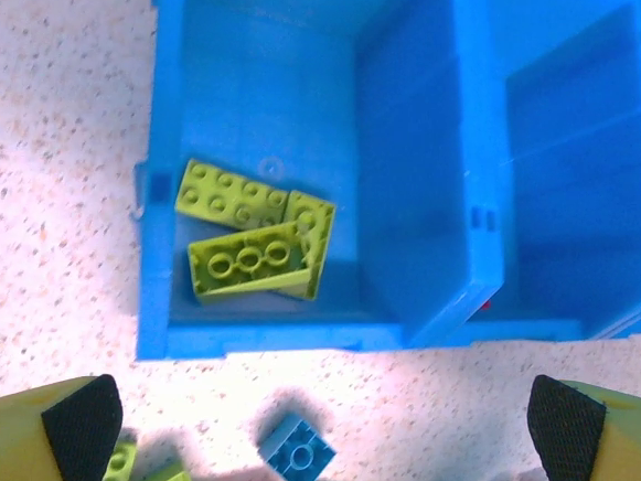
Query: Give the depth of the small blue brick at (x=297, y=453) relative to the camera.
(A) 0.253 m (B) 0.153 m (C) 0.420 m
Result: A
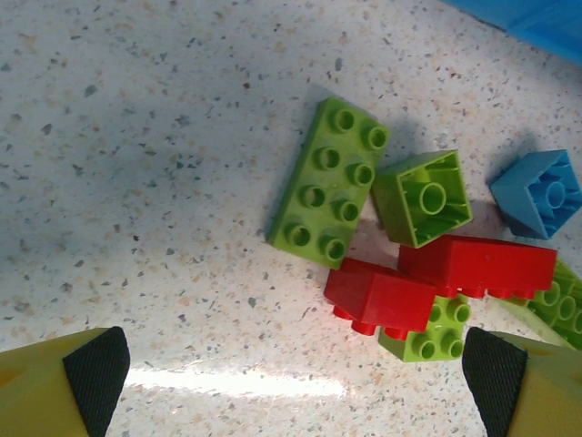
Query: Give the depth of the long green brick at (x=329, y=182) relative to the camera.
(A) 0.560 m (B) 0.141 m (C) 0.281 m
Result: B
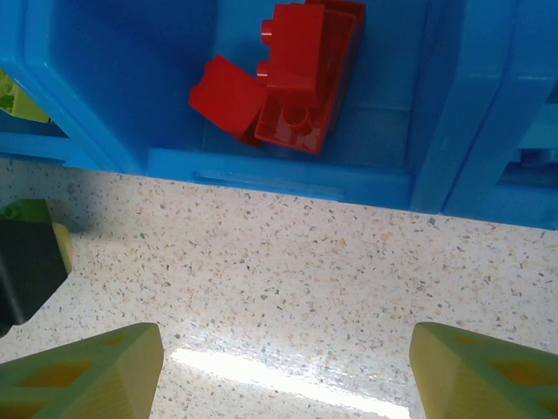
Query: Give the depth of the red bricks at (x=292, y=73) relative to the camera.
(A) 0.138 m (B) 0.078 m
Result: A
